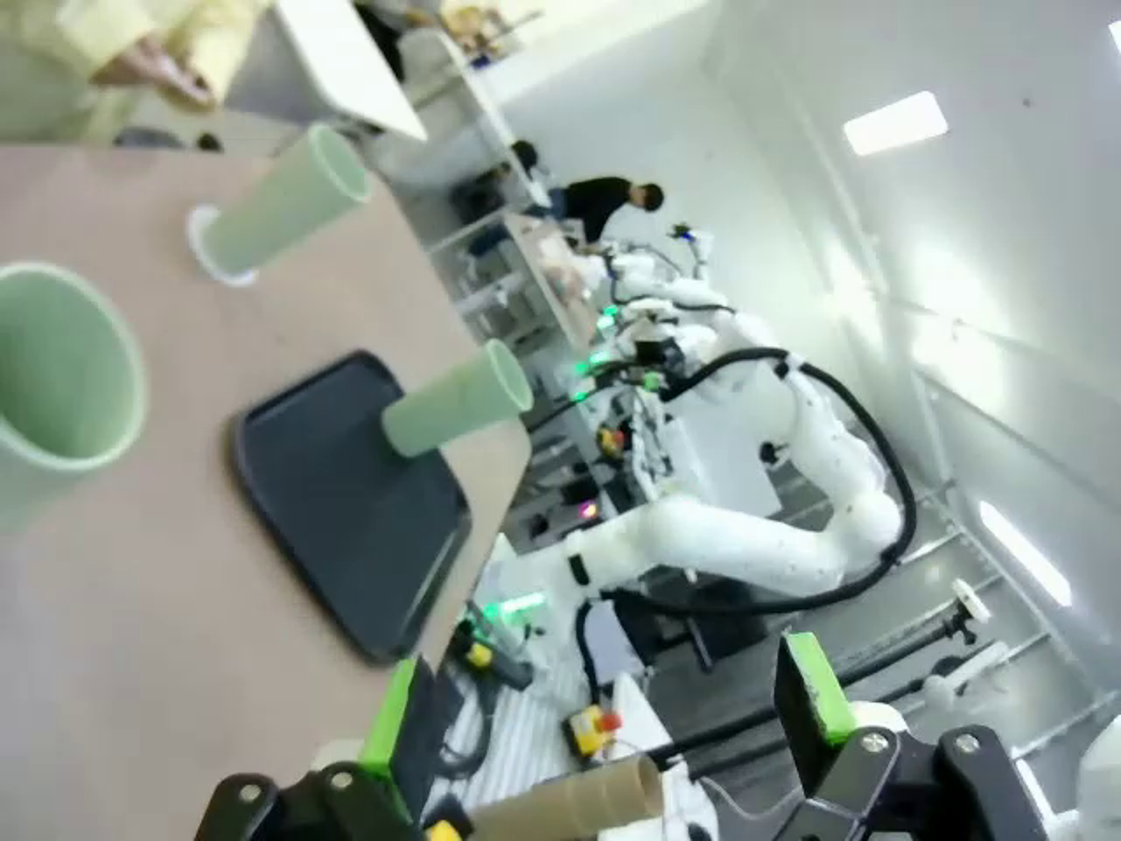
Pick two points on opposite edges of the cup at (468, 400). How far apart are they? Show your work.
Real size ≈ 17.4 cm
Opposite edges: (396, 448), (520, 367)
Apparent size = √((520 − 396)² + (448 − 367)²) = 148 px
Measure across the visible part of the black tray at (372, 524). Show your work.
Real size ≈ 26.0 cm
Opposite edges: (291, 389), (427, 612)
Apparent size = √((427 − 291)² + (612 − 389)²) = 261 px
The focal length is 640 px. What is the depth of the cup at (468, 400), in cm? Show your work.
Distance = focal length × real size / apparent size = 640 × 17.4 / 148 = 75.2 cm
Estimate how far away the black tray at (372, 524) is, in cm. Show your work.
Distance = focal length × real size / apparent size = 640 × 26.0 / 261 = 63.8 cm
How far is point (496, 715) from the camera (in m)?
0.931
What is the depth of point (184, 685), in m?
0.334
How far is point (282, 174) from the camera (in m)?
0.505
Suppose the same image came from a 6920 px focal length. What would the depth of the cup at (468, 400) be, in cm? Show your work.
Distance = focal length × real size / apparent size = 6920 × 17.4 / 148 = 813.6 cm
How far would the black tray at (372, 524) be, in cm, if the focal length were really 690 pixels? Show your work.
Distance = focal length × real size / apparent size = 690 × 26.0 / 261 = 68.7 cm
